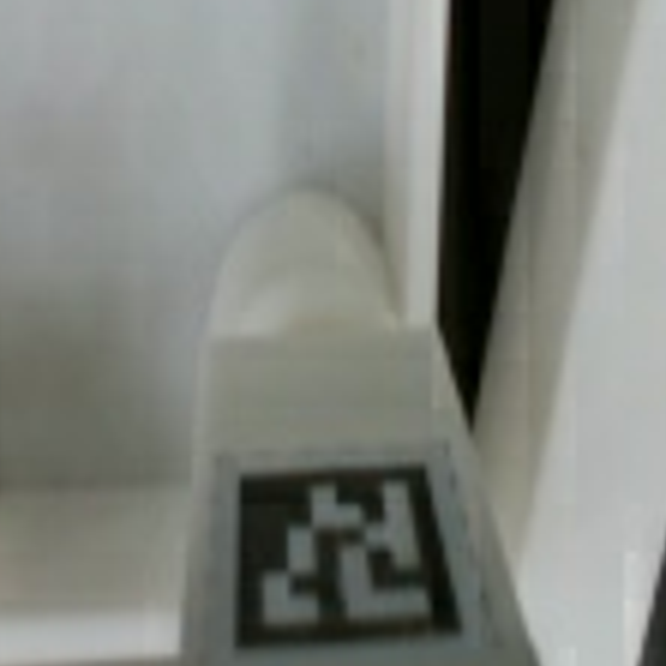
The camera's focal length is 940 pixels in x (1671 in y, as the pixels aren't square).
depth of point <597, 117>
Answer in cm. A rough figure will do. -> 13
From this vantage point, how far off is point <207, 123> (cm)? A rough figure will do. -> 15
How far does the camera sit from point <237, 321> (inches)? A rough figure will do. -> 5
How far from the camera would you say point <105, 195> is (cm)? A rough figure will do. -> 15
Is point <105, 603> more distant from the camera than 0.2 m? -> nope
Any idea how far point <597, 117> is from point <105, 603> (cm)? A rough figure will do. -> 8
